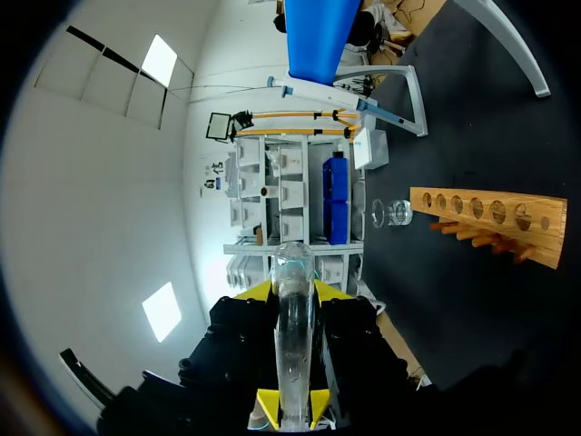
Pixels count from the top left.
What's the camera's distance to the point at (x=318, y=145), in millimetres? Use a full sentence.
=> Looking through the camera, the point at (x=318, y=145) is about 2282mm away.
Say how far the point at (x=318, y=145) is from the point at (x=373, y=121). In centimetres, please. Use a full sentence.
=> The point at (x=318, y=145) and the point at (x=373, y=121) are 188.8cm apart.
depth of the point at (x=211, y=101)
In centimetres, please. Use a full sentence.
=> Along the camera's viewing axis, the point at (x=211, y=101) is 223.2cm out.
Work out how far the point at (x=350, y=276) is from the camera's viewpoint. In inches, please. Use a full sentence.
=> Seen from the camera, the point at (x=350, y=276) lies at a depth of 86.3in.
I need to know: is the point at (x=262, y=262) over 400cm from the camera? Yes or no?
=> No
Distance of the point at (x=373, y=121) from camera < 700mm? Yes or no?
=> Yes
